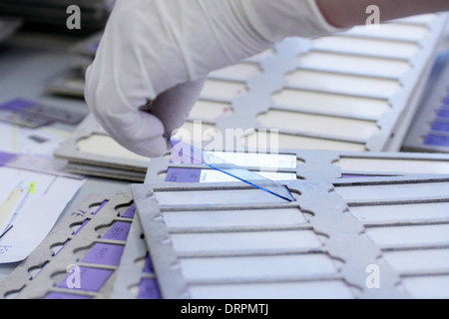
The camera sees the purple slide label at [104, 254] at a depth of 42 cm.
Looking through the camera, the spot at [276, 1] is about 40 cm away.
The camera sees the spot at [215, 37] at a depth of 41 cm.
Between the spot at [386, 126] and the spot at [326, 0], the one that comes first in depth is the spot at [326, 0].
